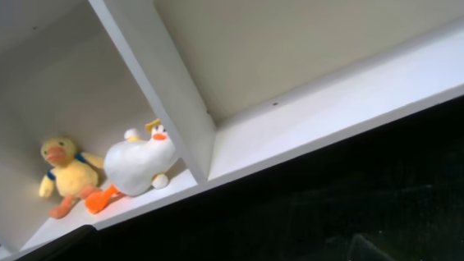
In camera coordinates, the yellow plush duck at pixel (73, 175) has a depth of 0.445 meters.
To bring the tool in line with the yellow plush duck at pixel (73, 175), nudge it left.
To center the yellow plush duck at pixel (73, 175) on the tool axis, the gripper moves 0.262 meters left and 0.174 meters down.
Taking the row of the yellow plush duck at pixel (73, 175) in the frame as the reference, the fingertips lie below it.
